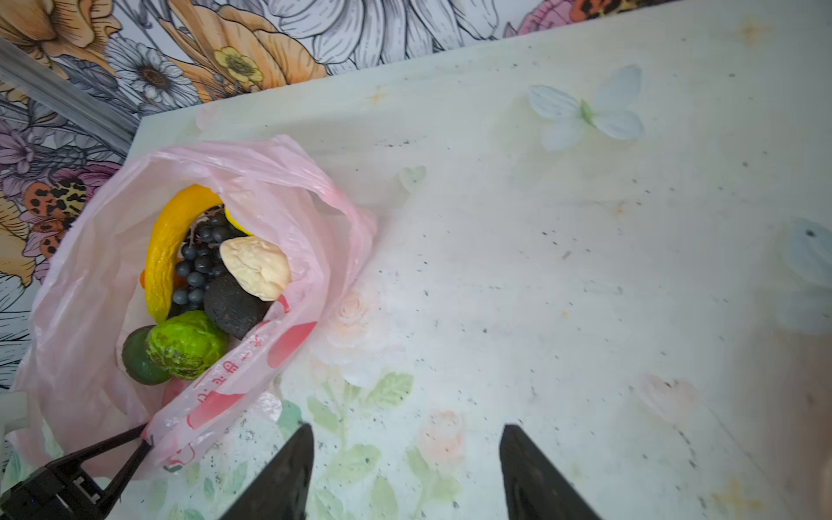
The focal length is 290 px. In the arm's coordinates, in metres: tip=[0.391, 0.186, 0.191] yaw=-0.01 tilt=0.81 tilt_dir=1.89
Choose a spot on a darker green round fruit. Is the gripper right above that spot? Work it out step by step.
Darker green round fruit: pixel (134, 360)
Going straight down, the gripper lands at: (475, 392)
Gap right in the image: about -0.362 m
Gap up in the image: about 0.023 m
Image right, in the arm's axes = (cos(yaw), sin(yaw)) = (cos(-0.01), sin(-0.01)) = (1.000, -0.010)
Image up, in the arm's axes = (-sin(yaw), cos(yaw)) = (0.010, 1.000)
Move = gap right * image right + gap up * image up = -0.362 * (1.000, -0.010) + 0.023 * (0.010, 1.000) = (-0.362, 0.027) m
Goal = tip + move = (0.391, 0.186) + (-0.362, 0.027) = (0.029, 0.213) m
Distance to move = sqrt((-0.362)^2 + 0.027^2) = 0.363 m
Lined up (within 0.02 m)? 0.363 >= 0.02, so no
